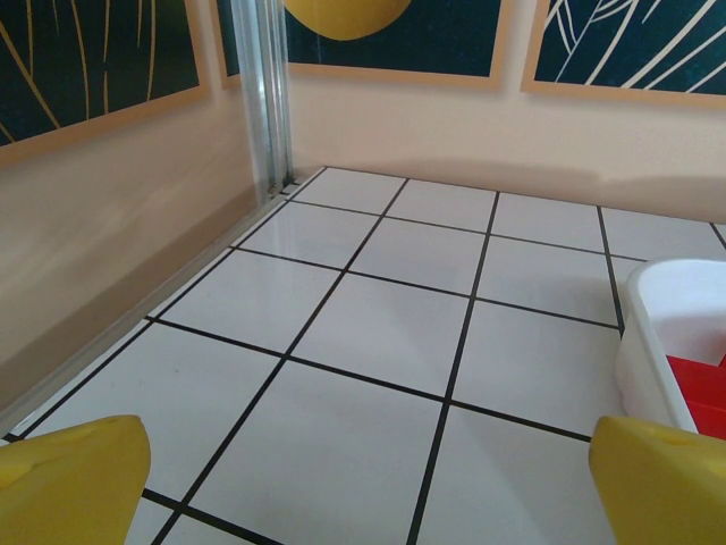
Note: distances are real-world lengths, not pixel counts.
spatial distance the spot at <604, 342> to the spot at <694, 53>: 11 inches
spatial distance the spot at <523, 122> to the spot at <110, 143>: 15 inches
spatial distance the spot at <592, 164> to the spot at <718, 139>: 4 inches
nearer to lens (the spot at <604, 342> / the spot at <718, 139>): the spot at <604, 342>
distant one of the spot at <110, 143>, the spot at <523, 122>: the spot at <523, 122>
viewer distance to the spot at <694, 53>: 15 inches
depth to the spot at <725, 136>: 16 inches
